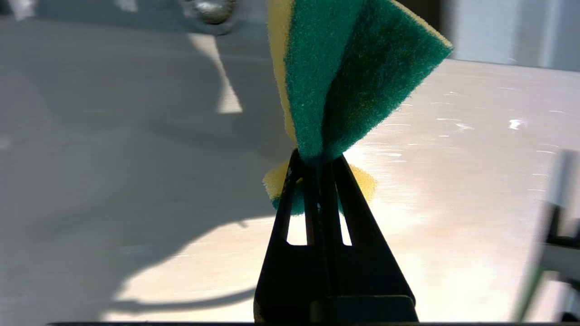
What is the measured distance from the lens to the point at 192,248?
0.936 feet

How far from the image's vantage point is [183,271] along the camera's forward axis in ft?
0.931

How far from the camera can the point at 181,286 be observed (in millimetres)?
285

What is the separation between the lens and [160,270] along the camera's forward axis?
27.4 centimetres

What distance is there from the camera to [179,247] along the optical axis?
0.913 ft

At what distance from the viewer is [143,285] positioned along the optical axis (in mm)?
265

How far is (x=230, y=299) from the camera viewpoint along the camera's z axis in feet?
1.032

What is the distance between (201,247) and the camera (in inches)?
11.34

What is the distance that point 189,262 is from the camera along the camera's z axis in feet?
0.936
